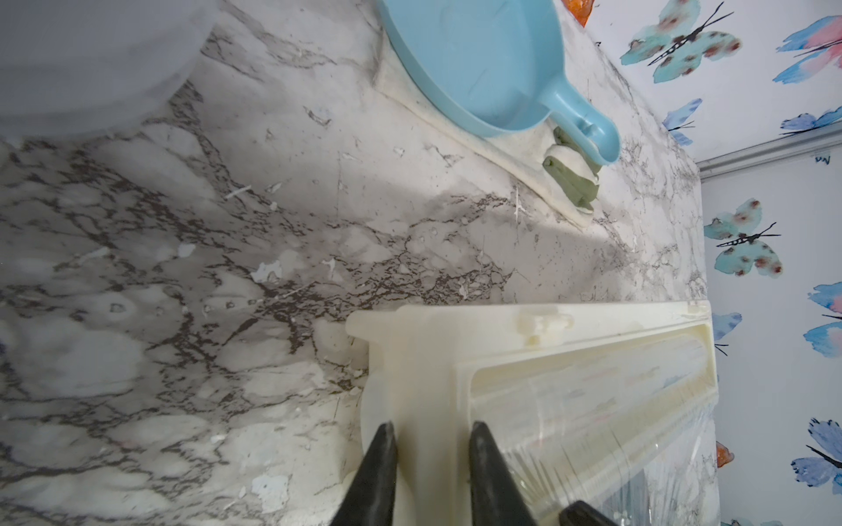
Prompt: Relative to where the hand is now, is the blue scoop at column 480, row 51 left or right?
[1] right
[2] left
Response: [1] right

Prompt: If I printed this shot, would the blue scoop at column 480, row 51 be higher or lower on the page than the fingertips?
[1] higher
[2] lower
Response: [1] higher

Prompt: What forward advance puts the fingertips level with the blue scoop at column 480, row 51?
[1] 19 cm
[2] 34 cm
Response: [1] 19 cm

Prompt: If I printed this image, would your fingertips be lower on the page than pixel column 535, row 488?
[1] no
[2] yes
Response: [1] no

